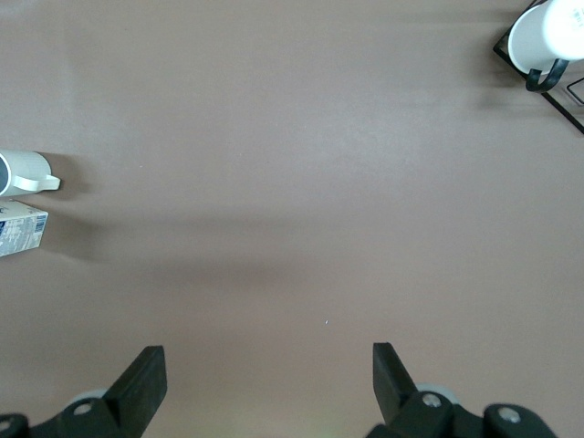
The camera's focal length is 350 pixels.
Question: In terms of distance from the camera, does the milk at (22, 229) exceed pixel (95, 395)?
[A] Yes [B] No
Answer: A

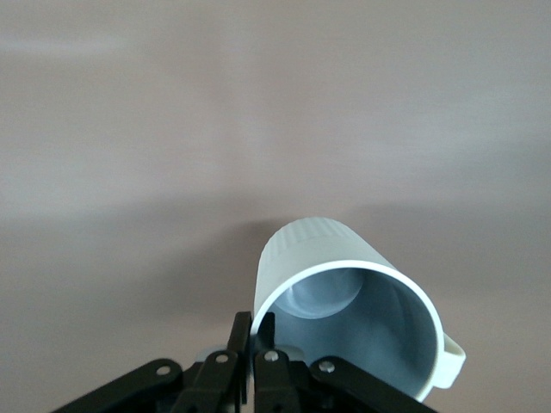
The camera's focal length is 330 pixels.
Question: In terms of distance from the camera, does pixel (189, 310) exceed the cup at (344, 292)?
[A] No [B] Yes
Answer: B

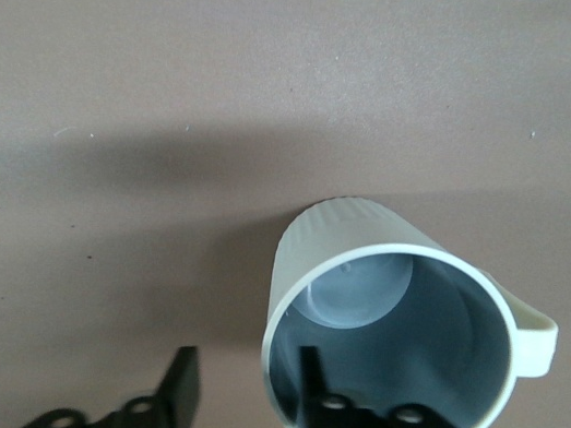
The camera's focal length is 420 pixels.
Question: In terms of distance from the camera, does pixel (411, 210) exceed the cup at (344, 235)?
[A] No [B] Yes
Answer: B

